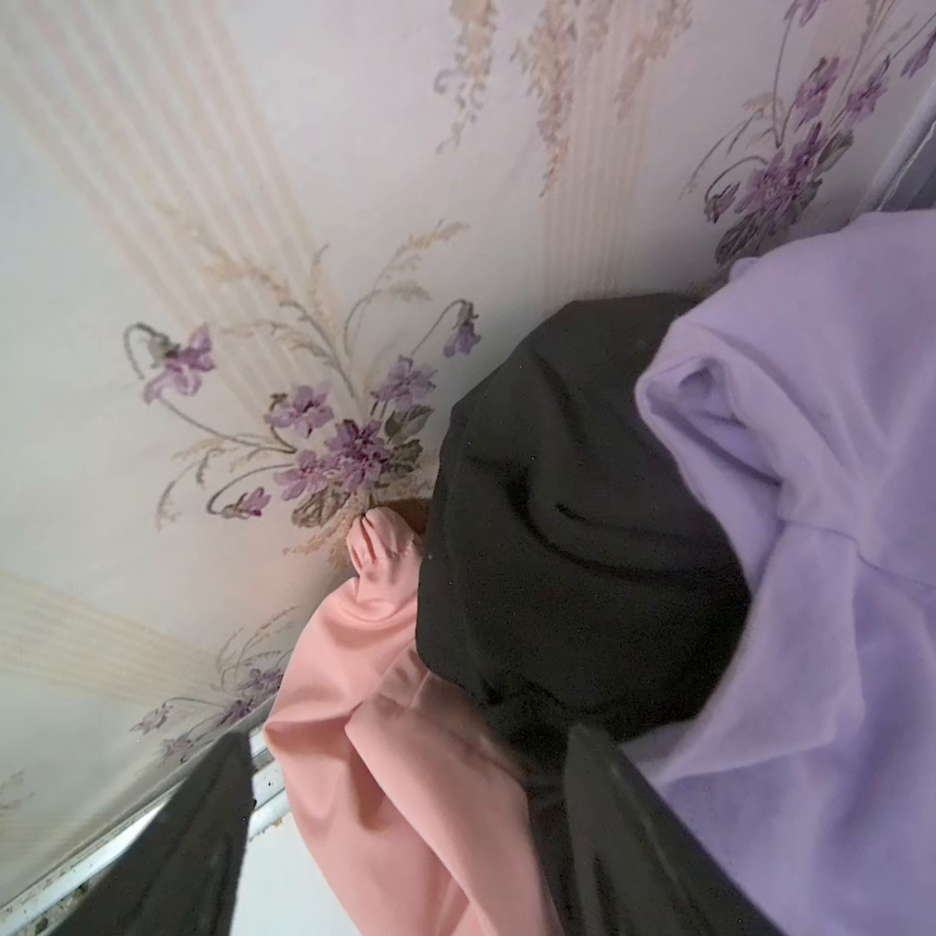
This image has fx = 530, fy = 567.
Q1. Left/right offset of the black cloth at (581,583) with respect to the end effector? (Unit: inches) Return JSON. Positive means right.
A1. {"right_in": 1.9}

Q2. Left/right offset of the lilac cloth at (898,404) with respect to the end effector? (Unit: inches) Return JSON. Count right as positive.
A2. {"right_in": 5.7}

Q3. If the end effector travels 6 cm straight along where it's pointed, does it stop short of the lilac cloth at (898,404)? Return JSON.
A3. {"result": true}

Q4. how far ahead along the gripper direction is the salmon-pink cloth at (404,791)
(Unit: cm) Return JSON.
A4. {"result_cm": 4.7}

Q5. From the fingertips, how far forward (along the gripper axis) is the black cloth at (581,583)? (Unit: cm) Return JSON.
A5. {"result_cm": 5.6}

